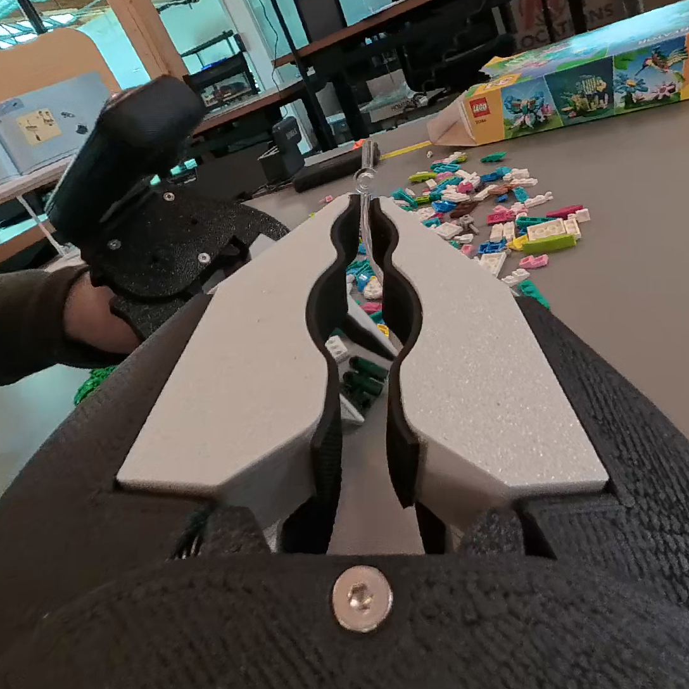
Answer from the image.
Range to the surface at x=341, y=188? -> 66.2 cm or so.
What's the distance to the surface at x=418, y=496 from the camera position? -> The camera is 8.1 cm from the surface at x=418, y=496.
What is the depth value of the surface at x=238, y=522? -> I'd say 6.6 cm.
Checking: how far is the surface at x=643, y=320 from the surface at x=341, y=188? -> About 48.9 cm apart.
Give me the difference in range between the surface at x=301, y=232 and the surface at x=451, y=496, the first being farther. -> My estimate is 3.8 cm.
